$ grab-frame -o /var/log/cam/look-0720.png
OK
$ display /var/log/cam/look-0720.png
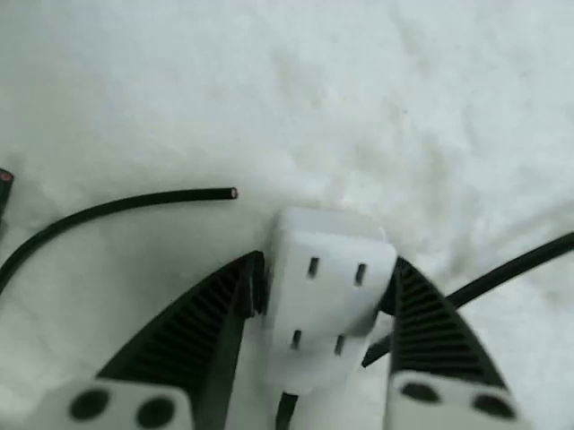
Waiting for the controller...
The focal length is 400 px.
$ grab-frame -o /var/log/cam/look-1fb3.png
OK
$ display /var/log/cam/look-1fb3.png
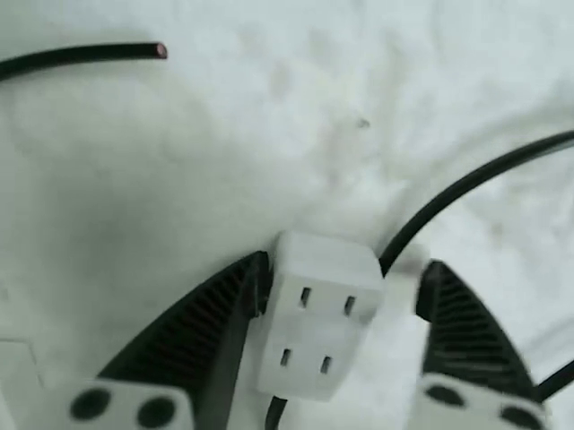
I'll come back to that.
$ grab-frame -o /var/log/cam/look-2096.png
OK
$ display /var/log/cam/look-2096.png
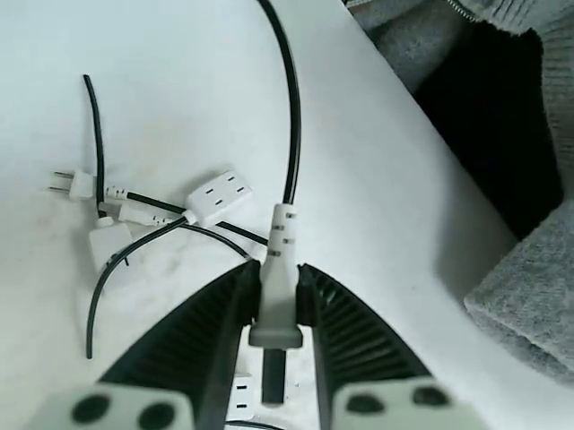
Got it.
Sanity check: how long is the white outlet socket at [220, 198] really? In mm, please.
57 mm end to end.
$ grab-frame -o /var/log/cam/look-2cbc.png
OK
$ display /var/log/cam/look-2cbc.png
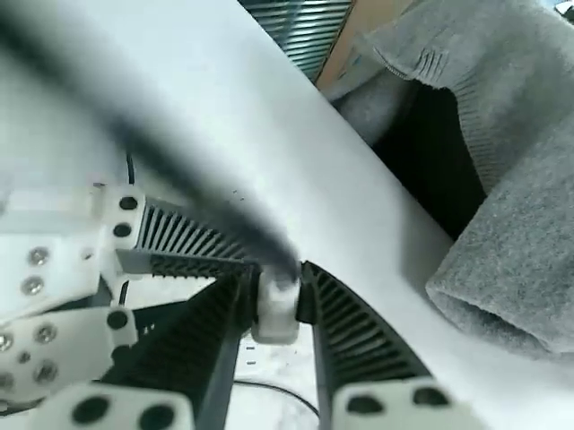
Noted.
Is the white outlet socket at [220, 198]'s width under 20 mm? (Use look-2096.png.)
nope
